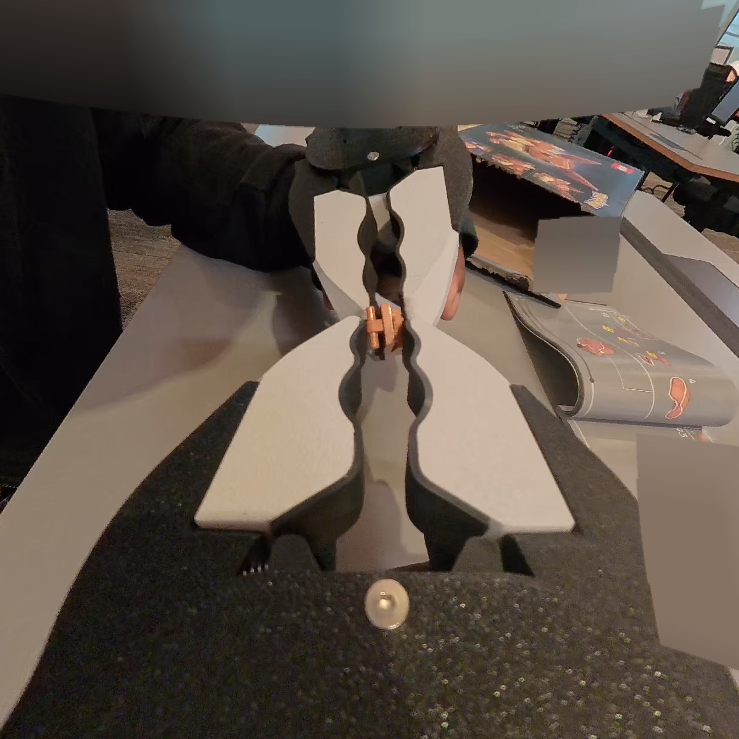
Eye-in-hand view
Does the camera see the spot at pixel column 513, row 445 at a greater distance than the spot at pixel column 714, row 193?
Answer: No.
Tell me how far into the scene the spot at pixel column 648, row 422 sits, measured from the camera. No need to be exact.
Answer: It's roughly 27 cm from the lens.
From the camera's viewpoint, is the spot at pixel column 450, row 533 closer in than the spot at pixel column 673, row 251?
Answer: Yes.
